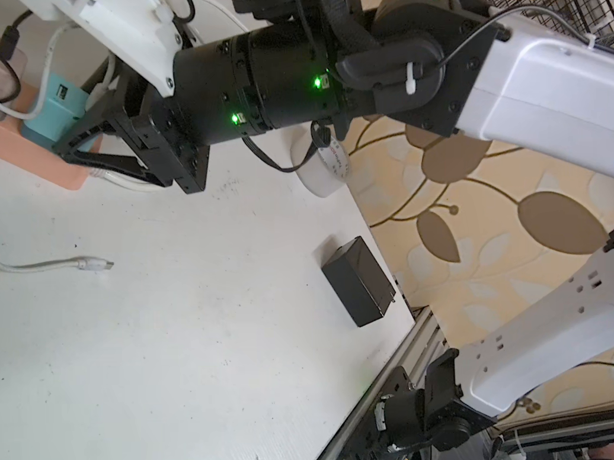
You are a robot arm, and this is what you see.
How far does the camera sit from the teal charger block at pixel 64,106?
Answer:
28.1 cm
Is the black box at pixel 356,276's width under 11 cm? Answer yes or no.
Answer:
yes
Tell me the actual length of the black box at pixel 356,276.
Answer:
10.6 cm
